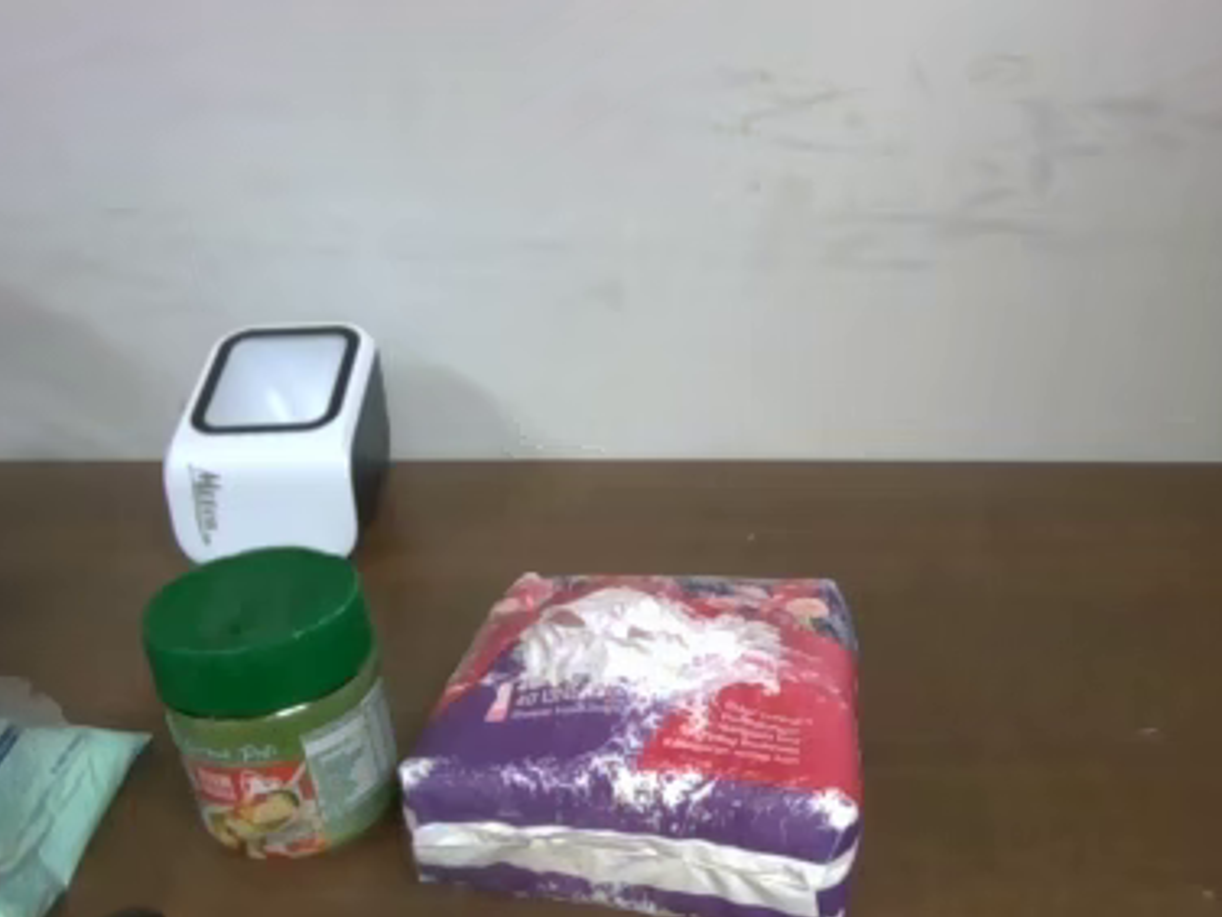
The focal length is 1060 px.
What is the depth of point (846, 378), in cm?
60.4
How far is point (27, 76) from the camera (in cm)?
55.1
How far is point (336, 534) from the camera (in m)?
0.517
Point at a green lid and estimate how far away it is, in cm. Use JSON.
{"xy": [258, 622], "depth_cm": 31.1}
